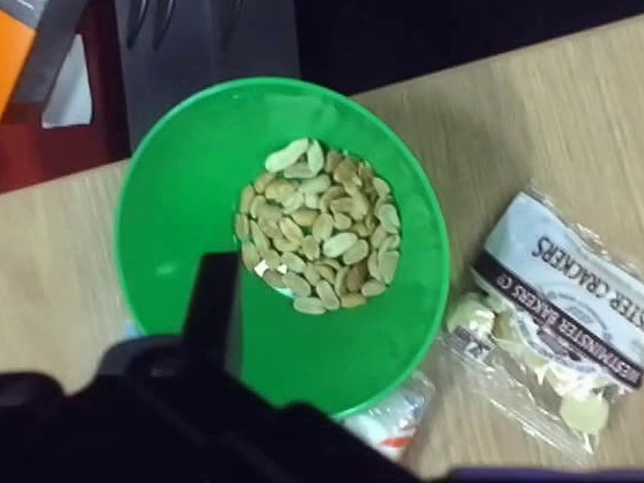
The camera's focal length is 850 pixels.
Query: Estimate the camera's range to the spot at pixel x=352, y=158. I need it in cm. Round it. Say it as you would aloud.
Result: forty-four centimetres
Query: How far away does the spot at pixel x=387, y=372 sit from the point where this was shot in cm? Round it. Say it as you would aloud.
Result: forty centimetres
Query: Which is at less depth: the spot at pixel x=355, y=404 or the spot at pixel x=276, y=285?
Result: the spot at pixel x=355, y=404
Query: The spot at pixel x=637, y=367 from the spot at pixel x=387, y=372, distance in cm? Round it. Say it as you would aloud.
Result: twelve centimetres
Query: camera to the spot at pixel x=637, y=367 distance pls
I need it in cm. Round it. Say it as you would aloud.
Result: forty-one centimetres
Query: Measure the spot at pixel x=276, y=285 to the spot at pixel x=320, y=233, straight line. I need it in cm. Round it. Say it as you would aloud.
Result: four centimetres
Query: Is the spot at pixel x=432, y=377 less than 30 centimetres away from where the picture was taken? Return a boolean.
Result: false
